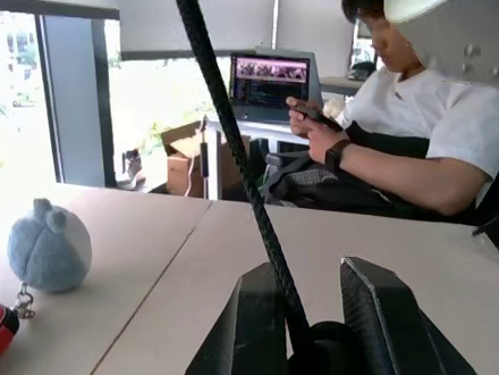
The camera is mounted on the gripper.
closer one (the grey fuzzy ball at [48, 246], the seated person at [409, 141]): grey fuzzy ball
